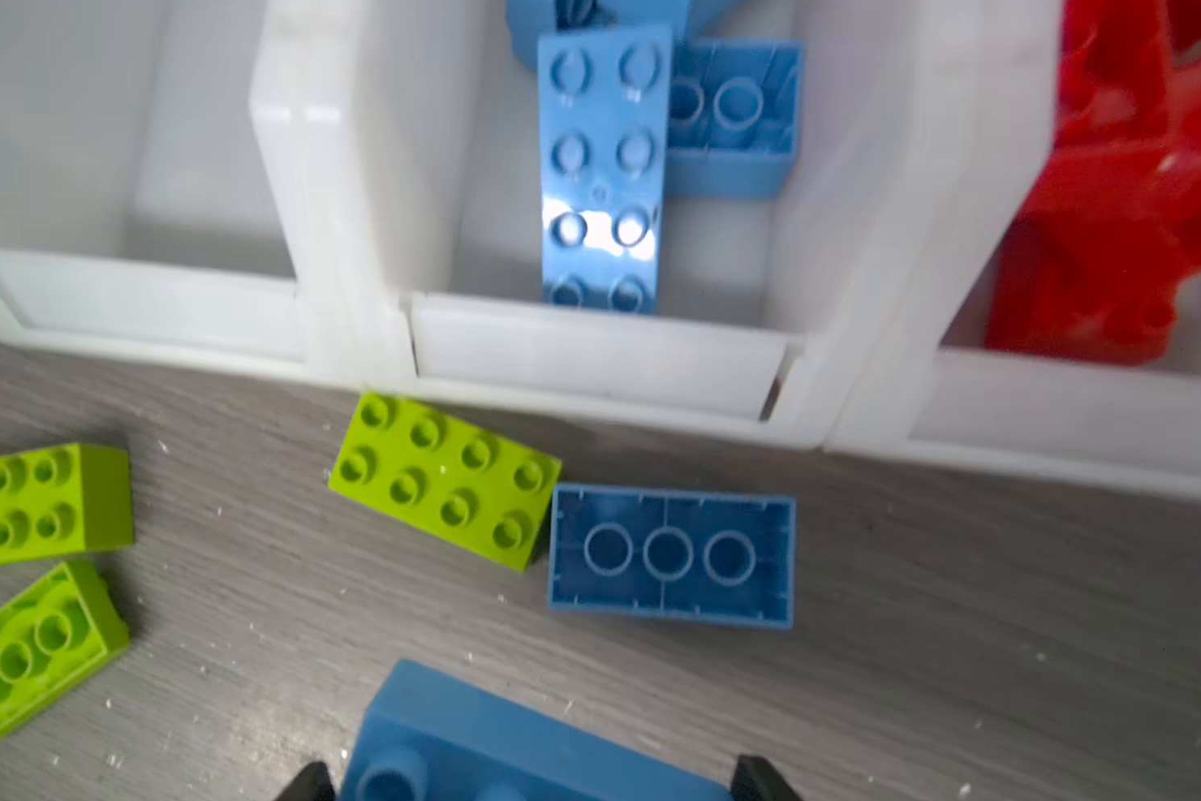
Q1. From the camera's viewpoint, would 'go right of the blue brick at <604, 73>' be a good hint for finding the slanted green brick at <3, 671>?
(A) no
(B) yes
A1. (A)

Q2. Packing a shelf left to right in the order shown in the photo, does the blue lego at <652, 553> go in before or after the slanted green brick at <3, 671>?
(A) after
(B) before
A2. (A)

